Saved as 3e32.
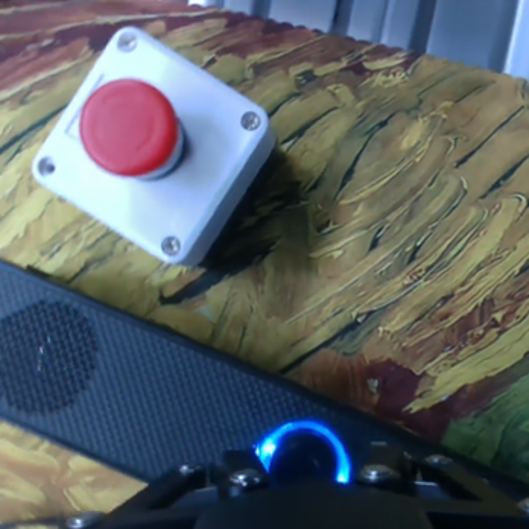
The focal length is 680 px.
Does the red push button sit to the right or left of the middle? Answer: left
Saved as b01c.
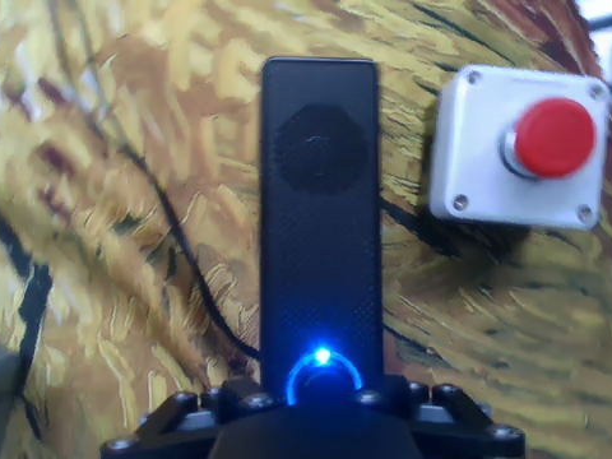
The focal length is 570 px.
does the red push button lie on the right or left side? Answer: right
